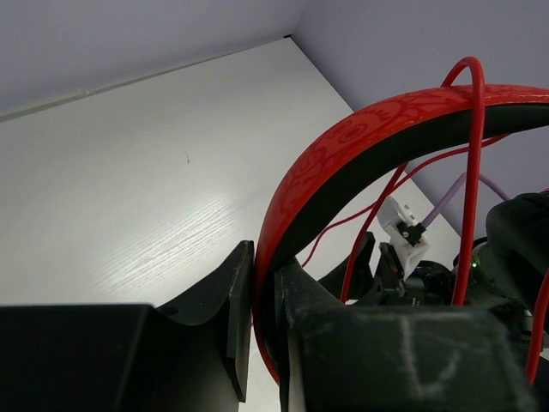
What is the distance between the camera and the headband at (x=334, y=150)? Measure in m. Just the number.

0.099

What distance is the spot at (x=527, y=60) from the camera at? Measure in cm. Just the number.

57.4

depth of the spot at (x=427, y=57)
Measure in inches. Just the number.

26.9

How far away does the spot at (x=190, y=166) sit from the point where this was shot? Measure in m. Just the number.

0.609

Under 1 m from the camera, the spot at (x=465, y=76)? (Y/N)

Y

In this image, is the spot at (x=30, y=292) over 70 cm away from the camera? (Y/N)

N

